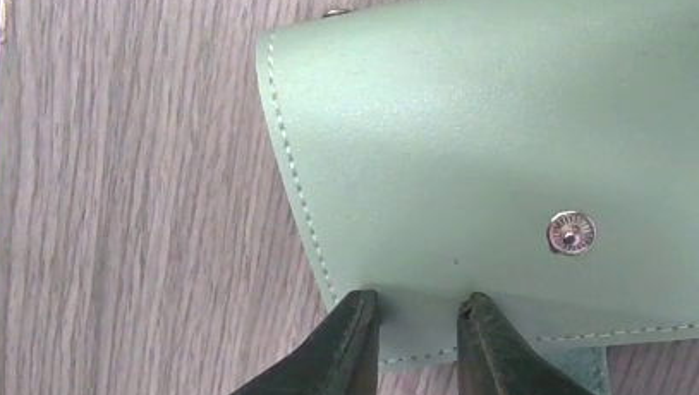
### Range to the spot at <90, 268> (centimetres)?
19.0

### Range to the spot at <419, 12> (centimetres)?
13.6

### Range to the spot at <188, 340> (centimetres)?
18.9

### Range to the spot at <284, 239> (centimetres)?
17.6

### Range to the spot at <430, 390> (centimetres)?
17.8

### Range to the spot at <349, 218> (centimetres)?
14.4

